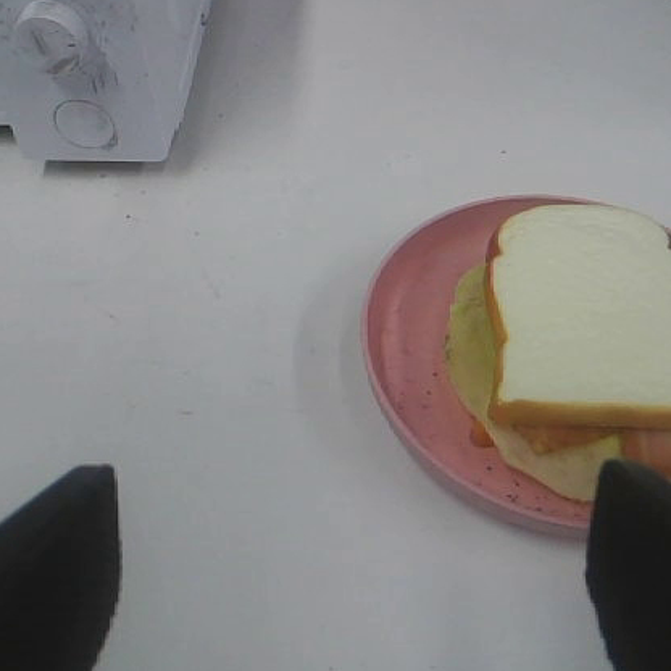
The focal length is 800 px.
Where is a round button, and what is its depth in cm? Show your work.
Location: (84, 125)
Edges: (55, 124), (113, 124)
Span in the image = 113 - 55 = 58 px
True span ≈ 3.5 cm
Depth = focal length · true span / span in the image = 800 · 3.5 / 58 = 48.3 cm
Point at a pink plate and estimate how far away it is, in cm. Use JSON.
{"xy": [413, 283], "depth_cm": 45.5}
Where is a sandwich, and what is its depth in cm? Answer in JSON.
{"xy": [586, 358], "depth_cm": 37.5}
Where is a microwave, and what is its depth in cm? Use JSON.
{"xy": [70, 52], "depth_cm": 44.0}
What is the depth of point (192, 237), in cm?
49.9
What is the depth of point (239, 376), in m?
0.430
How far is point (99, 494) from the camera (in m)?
0.108
